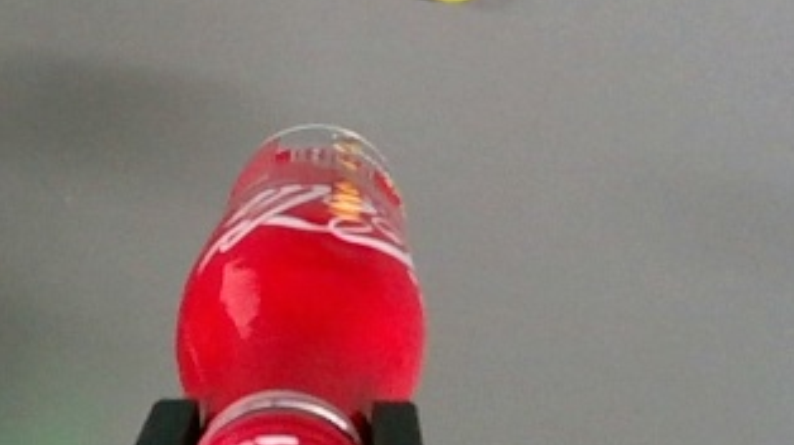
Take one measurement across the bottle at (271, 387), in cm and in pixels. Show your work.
Real span ≈ 4.3 cm
Endpoints: (182, 386), (412, 389)
Apparent span = √((412 − 182)² + (389 − 386)²) = 230 px
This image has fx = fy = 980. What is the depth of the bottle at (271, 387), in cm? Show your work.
Distance = focal length × real span / apparent span = 980 × 4.3 / 230 = 18.3 cm
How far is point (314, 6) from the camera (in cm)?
57.0
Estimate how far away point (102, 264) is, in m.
0.634
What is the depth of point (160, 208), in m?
0.619
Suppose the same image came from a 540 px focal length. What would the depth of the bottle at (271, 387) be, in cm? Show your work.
Distance = focal length × real span / apparent span = 540 × 4.3 / 230 = 10.1 cm
